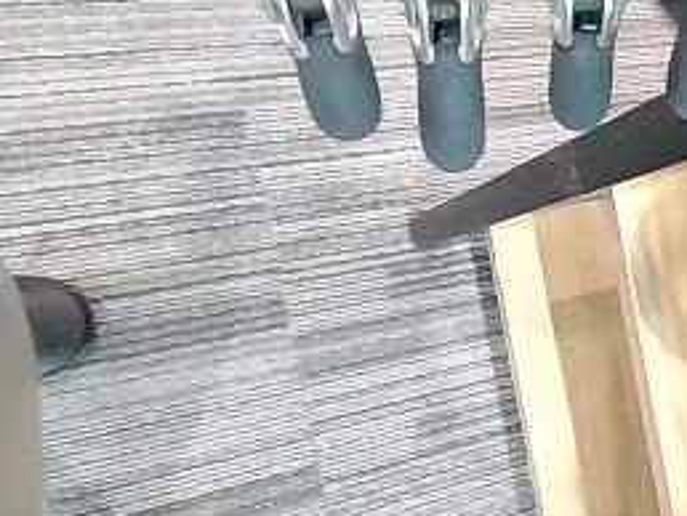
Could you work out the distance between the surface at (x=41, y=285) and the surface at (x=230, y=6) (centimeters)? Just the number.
21.5
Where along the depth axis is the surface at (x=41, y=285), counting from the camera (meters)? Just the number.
0.527
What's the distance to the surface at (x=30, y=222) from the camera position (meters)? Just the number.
0.543
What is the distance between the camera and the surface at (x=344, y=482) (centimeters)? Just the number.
56.7
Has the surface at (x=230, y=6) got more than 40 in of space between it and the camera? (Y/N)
N
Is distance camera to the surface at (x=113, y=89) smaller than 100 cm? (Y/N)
Y
